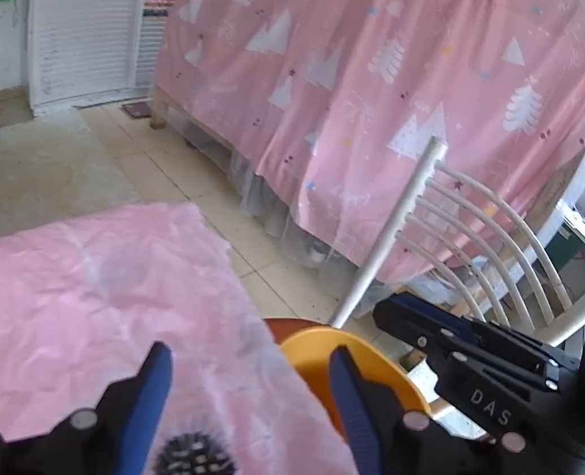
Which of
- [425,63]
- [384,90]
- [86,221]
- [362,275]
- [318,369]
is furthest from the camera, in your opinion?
[384,90]

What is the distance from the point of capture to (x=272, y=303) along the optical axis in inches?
50.09

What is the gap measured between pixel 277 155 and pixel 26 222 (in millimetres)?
1095

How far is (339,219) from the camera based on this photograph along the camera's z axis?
1.24m

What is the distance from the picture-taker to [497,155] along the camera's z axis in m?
0.93

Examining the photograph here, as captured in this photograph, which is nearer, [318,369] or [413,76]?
[318,369]

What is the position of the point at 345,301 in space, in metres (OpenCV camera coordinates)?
(0.107, 0.127, 0.692)

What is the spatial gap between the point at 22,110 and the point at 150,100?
97.5cm

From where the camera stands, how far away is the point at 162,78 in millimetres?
1740

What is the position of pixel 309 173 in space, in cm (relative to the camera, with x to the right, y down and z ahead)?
(6.3, -23.4, 126.7)

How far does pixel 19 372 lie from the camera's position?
162 mm

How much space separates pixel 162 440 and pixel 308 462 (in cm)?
9.1

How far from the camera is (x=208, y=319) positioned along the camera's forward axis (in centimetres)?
24.5

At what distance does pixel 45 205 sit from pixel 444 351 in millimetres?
1623

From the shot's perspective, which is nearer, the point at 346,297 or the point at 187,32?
the point at 346,297

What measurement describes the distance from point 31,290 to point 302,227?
3.756 feet

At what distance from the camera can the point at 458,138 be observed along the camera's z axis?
1.02m

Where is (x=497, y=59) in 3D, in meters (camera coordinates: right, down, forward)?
(0.671, -0.581, 0.877)

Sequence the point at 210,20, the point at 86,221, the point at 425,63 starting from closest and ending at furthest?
the point at 86,221 → the point at 425,63 → the point at 210,20

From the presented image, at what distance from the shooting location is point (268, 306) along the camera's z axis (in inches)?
49.43

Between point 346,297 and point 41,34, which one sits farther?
point 41,34

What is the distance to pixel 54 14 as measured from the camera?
1460 millimetres

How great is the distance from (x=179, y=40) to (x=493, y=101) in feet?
4.96
